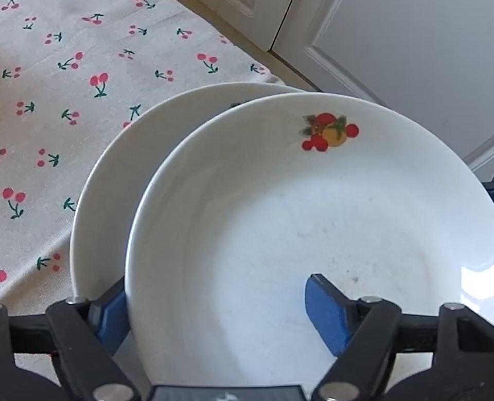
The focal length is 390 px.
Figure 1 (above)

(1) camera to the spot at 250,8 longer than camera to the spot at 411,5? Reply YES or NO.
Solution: YES
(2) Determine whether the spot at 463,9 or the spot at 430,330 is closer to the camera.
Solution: spot at 430,330
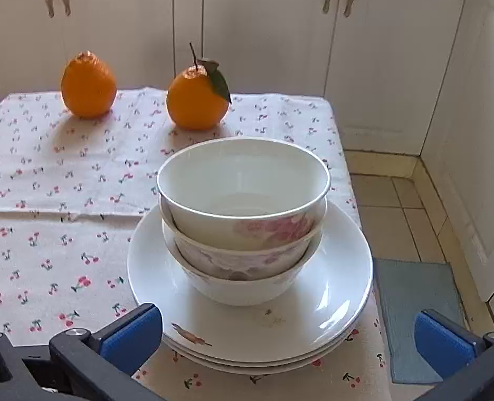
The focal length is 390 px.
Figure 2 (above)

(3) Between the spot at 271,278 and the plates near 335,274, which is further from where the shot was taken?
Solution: plates near 335,274
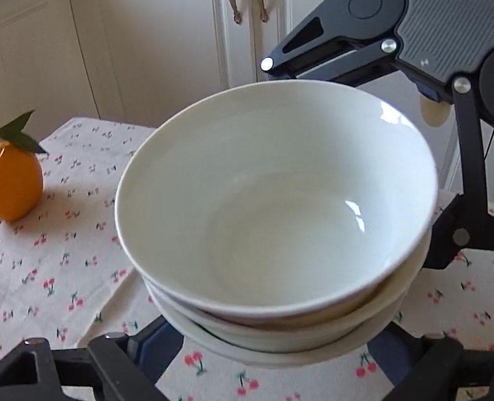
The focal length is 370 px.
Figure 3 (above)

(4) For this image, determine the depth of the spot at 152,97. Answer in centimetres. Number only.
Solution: 109.5
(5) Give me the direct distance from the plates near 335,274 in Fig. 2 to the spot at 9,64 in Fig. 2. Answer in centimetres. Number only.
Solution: 134.6
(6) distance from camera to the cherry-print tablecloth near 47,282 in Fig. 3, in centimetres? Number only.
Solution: 28.1
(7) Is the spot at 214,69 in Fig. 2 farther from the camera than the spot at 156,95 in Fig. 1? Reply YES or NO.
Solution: YES
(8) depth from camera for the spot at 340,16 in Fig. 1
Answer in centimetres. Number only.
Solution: 68.6
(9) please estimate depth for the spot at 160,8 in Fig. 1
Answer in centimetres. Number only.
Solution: 25.5
